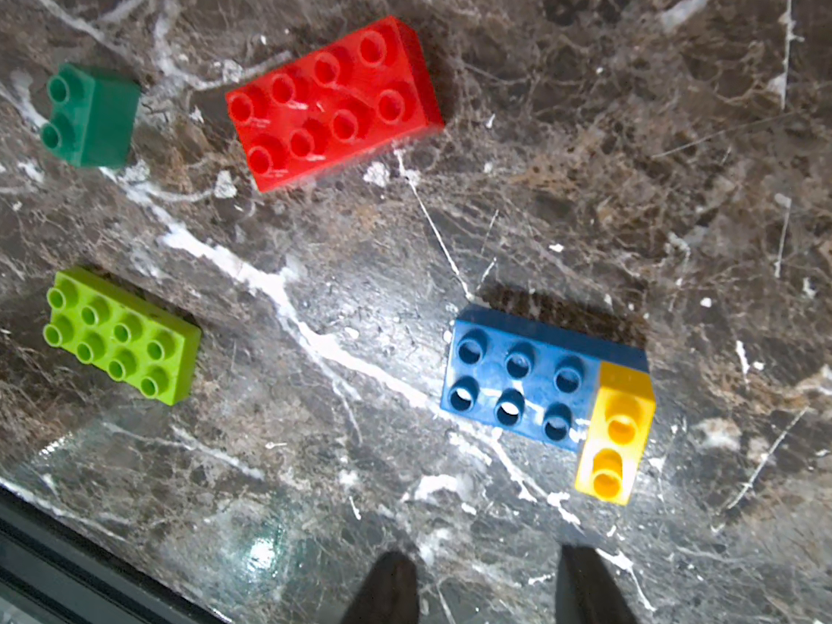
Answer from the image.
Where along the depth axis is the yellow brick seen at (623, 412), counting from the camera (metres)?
0.138 metres
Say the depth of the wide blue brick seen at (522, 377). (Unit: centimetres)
16.2 centimetres
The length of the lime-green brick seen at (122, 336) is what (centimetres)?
6.6 centimetres
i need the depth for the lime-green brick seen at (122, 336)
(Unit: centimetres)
20.8 centimetres
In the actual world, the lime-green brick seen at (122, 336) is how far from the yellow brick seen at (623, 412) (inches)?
7.8 inches
